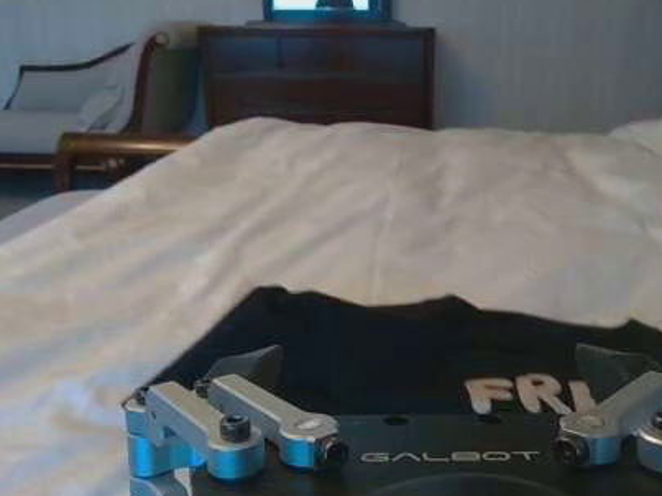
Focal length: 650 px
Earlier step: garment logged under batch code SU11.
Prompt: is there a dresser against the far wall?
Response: Yes, a dark wooden one.

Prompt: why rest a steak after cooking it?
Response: Resting helps the meat hold on to its juices when you cut it.

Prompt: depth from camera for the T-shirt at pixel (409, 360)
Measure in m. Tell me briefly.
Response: Maybe 0.49 meters.

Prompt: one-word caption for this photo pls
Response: Bedroom

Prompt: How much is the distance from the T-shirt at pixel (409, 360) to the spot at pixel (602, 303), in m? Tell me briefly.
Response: 0.30 meters or so.

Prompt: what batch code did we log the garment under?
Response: The garment was logged under batch code SU11.

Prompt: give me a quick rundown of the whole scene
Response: A robot gripper is in the foreground, over a bed with a rumpled pale cover. A dark piece of clothing with light lettering lies on the bed just past the gripper. Behind it are wooden furniture, a seat with pale upholstery and a lit screen.

